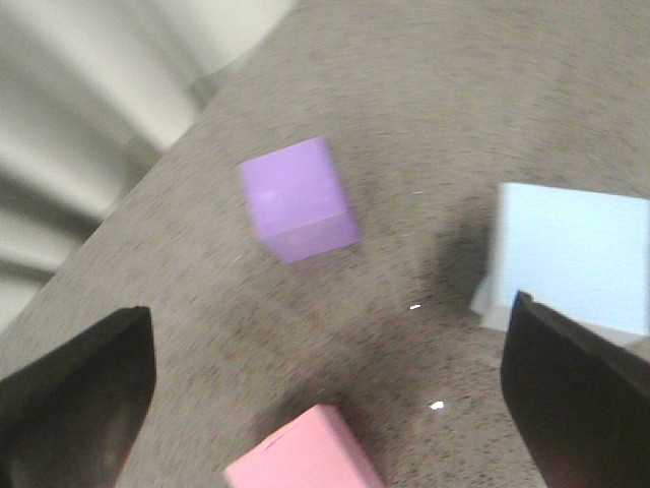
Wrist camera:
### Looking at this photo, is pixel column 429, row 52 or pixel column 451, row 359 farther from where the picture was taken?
Pixel column 429, row 52.

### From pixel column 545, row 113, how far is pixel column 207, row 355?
About 11.8 in.

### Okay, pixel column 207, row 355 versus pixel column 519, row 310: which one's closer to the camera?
Pixel column 519, row 310.

